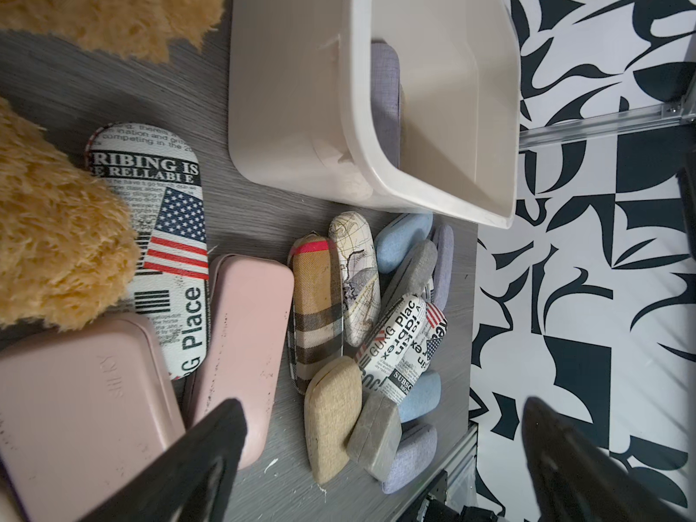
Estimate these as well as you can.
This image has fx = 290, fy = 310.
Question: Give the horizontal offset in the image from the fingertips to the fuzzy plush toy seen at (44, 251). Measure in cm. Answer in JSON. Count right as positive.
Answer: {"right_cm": -15}

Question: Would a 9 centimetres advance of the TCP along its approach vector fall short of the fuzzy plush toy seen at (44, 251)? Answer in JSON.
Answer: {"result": false}

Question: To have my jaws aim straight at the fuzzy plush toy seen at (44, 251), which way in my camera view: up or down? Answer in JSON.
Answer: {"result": "up"}

